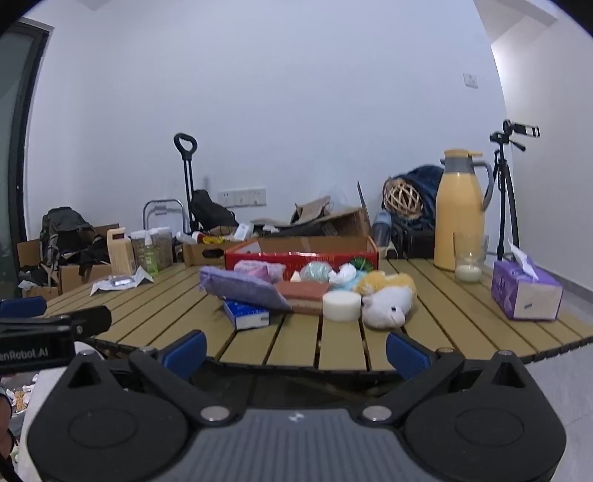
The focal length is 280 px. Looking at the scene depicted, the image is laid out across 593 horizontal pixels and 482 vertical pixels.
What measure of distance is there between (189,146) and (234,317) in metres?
1.182

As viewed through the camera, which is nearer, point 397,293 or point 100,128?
point 397,293

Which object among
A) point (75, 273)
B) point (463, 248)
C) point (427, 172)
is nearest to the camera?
point (463, 248)

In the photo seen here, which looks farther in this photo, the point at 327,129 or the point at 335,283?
the point at 327,129

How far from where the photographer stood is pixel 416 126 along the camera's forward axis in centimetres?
116.3

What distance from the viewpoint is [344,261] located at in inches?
21.33

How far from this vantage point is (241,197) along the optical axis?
1363 mm

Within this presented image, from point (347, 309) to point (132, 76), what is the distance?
6.299 ft

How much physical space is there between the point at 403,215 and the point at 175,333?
1034 millimetres

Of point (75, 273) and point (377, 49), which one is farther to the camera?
point (377, 49)

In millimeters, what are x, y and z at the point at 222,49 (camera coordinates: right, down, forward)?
(-427, -1236, 1156)

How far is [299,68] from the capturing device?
1.156m

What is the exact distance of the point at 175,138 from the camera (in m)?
1.007

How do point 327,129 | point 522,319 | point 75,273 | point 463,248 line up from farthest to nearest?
1. point 327,129
2. point 75,273
3. point 463,248
4. point 522,319

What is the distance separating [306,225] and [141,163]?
117.7cm

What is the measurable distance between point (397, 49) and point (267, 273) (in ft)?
4.689

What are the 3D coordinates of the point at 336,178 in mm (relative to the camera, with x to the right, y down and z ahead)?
(188, -436, 1283)

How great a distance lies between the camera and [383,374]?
0.268m

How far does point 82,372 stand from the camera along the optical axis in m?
0.064

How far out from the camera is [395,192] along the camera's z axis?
1128 mm

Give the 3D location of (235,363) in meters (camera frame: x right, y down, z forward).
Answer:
(-0.073, 0.111, 0.305)

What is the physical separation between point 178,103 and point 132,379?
5.429 ft

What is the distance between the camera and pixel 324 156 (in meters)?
1.264
